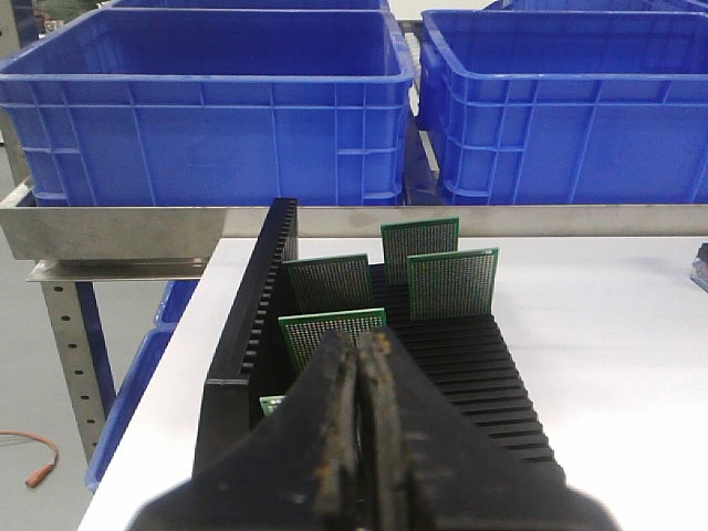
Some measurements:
- real distance the surface at [298, 154] to the surface at [142, 240] (inches): 8.0
- nearer the camera, the surface at [142, 240] or the surface at [75, 498]: surface at [142, 240]
- the surface at [9, 367] z-depth (inches): 57.9
- the surface at [298, 154] distance from viewpoint (inches): 22.7
- the surface at [535, 405] z-depth (inches): 14.8
- the surface at [457, 128] ↔ the surface at [75, 498] distance (inches): 41.8
